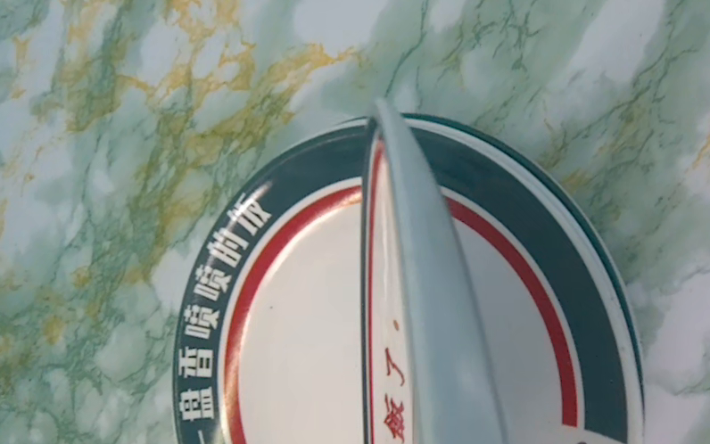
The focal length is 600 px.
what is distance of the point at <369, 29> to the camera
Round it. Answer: Approx. 25 cm.
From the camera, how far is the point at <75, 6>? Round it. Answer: Approx. 35 cm.
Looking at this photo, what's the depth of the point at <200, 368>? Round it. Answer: Approx. 25 cm.
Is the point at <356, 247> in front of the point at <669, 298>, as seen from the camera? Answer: No.
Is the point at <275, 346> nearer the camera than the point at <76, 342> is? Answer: Yes.
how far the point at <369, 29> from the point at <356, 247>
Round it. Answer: Approx. 9 cm.
